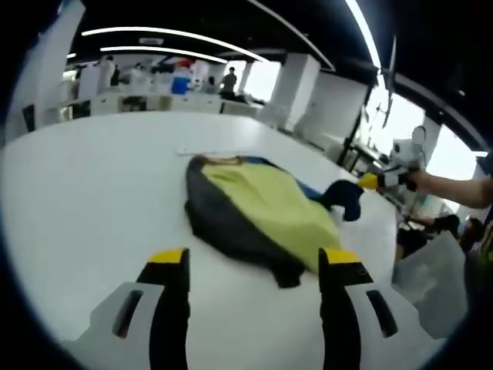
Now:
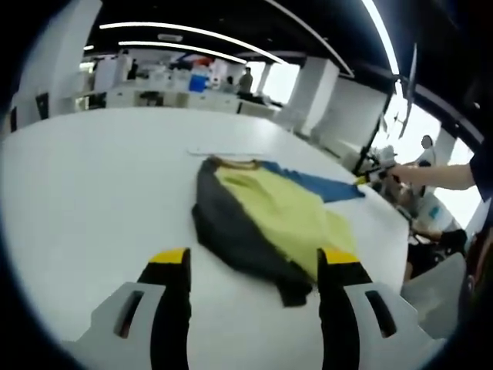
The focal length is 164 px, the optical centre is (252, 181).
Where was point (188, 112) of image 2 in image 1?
[173, 115]
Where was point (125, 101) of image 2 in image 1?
[109, 107]
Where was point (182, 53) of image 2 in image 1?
[163, 56]
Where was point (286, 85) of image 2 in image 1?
[267, 82]
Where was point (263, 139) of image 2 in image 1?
[247, 136]
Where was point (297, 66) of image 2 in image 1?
[278, 63]
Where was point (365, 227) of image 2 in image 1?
hidden
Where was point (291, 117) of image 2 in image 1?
[274, 114]
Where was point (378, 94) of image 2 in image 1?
[360, 86]
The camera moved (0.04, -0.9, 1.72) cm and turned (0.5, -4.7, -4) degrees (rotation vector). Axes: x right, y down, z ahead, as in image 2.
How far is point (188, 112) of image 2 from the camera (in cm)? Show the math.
Same point in image 1: (173, 115)
Lens distortion: too large to triangulate
Estimated depth: about 78.9 cm
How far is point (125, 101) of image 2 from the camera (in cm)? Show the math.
Same point in image 1: (109, 107)
Lens distortion: too large to triangulate
Estimated depth: about 137.0 cm
